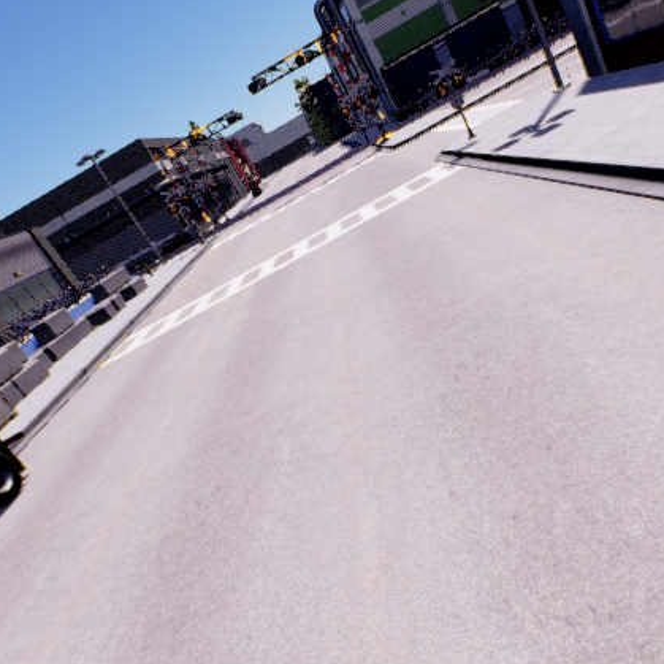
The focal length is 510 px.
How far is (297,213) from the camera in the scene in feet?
95.6

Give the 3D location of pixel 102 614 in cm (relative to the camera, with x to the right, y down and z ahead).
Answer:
(-245, 300, 577)

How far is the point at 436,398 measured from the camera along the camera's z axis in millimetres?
5869

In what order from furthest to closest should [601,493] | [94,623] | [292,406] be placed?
[292,406] > [94,623] > [601,493]

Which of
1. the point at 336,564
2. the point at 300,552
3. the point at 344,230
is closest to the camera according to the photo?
the point at 336,564

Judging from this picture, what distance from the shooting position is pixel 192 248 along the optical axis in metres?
43.6

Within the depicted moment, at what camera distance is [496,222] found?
9.96 metres

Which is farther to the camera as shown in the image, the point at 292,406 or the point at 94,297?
the point at 94,297

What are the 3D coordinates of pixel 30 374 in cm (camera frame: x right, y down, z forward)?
(-1152, 156, 2009)

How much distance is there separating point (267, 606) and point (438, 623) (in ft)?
5.44

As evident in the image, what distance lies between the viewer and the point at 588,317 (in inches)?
222

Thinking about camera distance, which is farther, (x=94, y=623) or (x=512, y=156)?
(x=512, y=156)

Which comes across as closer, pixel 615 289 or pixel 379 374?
pixel 615 289

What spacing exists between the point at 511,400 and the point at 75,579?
5.78 metres

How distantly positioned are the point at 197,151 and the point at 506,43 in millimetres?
43889

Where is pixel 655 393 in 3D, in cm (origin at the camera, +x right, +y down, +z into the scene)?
(274, 51, 423)

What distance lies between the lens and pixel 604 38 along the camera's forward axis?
1560 cm

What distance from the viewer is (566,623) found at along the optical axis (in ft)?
10.3

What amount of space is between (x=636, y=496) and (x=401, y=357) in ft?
12.7

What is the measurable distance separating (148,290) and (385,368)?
2662 cm

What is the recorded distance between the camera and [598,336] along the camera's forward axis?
5.26 metres

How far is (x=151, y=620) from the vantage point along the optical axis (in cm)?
524

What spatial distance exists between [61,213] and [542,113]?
4954 cm
